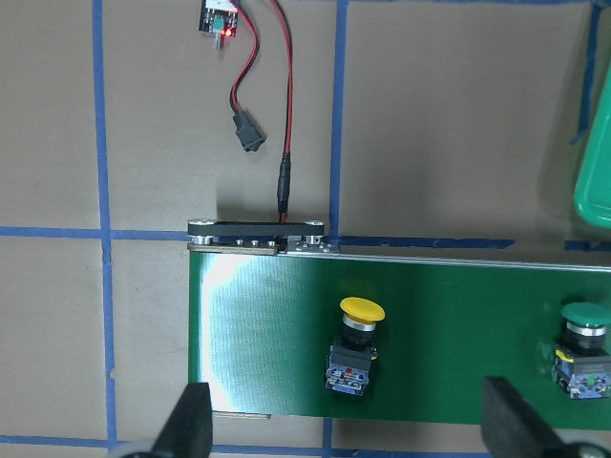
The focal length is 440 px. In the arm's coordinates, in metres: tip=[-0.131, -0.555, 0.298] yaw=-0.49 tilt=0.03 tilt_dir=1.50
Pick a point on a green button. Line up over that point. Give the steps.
Green button: pixel (584, 314)
Going straight down, the gripper lands at: (327, 273)
Offset right in the picture ≈ 0.217 m
Offset up in the picture ≈ -0.037 m
Picture right, in the arm's axes = (cos(yaw), sin(yaw)) = (cos(-0.49), sin(-0.49)) = (0.882, -0.471)
Picture up, in the arm's axes = (-sin(yaw), cos(yaw)) = (0.471, 0.882)
Move = offset right × picture right + offset up × picture up = 0.217 × (0.882, -0.471) + (-0.037) × (0.471, 0.882) = (0.174, -0.135) m
New position = tip + move = (-0.131, -0.555) + (0.174, -0.135) = (0.043, -0.690) m
Length of the move = √(0.174² + (-0.135)²) = 0.220 m
Already lined up (within 0.02 m)? 0.220 ≥ 0.02, so no
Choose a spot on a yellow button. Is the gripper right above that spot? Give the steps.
Yellow button: pixel (364, 310)
Going straight down, the gripper lands at: (327, 273)
Offset right in the picture ≈ 0.030 m
Offset up in the picture ≈ -0.031 m
Picture right, in the arm's axes = (cos(yaw), sin(yaw)) = (cos(-0.49), sin(-0.49)) = (0.882, -0.471)
Picture up, in the arm's axes = (-sin(yaw), cos(yaw)) = (0.471, 0.882)
Move = offset right × picture right + offset up × picture up = 0.030 × (0.882, -0.471) + (-0.031) × (0.471, 0.882) = (0.012, -0.041) m
New position = tip + move = (-0.131, -0.555) + (0.012, -0.041) = (-0.119, -0.596) m
Length of the move = √(0.012² + (-0.041)²) = 0.043 m
Lined up (within 0.02 m)? 0.043 ≥ 0.02, so no
